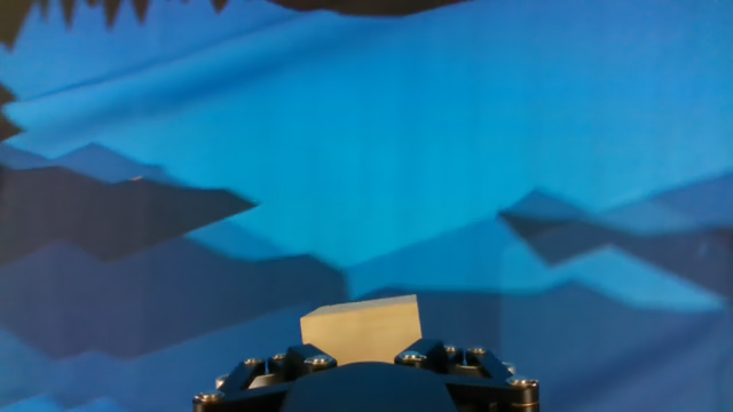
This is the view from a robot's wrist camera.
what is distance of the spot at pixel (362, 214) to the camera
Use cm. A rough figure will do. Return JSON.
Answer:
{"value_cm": 39}
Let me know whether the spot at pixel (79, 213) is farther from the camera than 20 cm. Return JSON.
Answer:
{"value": true}
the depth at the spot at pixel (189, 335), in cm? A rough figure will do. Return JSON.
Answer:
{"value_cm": 43}
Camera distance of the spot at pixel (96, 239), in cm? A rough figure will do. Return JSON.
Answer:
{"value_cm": 44}
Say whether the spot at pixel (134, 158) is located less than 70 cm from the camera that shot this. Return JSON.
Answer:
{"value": true}
